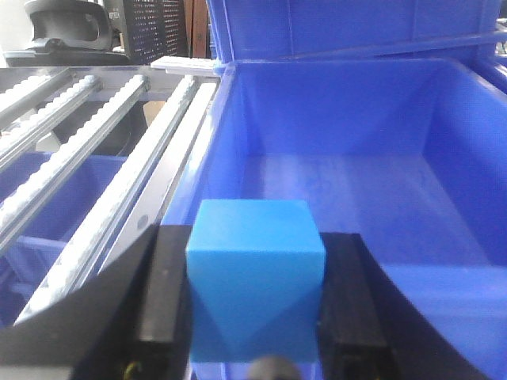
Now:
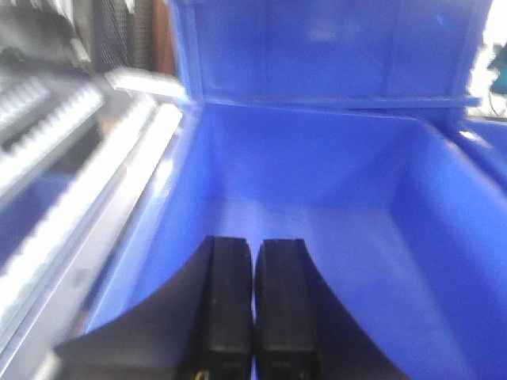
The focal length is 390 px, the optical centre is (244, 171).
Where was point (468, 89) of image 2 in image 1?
[496, 24]
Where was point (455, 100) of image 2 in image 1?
[483, 38]
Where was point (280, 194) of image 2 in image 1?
[314, 146]
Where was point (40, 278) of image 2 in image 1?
[106, 228]
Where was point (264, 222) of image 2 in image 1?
[301, 172]
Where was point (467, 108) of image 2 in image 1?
[496, 45]
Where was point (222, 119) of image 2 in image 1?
[254, 78]
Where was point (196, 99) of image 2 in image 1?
[228, 61]
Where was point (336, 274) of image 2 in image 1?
[372, 210]
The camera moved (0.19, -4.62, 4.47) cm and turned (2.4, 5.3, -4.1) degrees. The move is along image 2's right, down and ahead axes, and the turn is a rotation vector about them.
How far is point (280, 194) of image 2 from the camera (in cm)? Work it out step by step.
Match in image 1: (314, 146)
Lens distortion: small
Without the rotation = (314, 146) rotated by (-2.4, -5.3, 4.1) degrees = (278, 166)
Parallax in y = 166 − 194 = -28 px
Pixels from centre = 166 − 171 = -5 px
Depth = (focal length × move down − pixels from centre × move ahead) / parallax = (390 × (-4.62) − (-5) × 4.47) / (-28) = (-1801.8 − (-22.35)) / (-28) = -1779.45 / (-28) = 63.6 cm
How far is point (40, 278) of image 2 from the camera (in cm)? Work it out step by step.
Match in image 1: (106, 228)
Lens distortion: small
Without the rotation = (106, 228) rotated by (-2.4, -5.3, 4.1) degrees = (58, 236)
Parallax in y = 236 − 278 = -42 px
Pixels from centre = 236 − 171 = 65 px
Depth = (focal length × move down − pixels from centre × move ahead) / parallax = (390 × (-4.62) − 65 × 4.47) / (-42) = (-1801.8 − 290.55) / (-42) = -2092.35 / (-42) = 49.8 cm
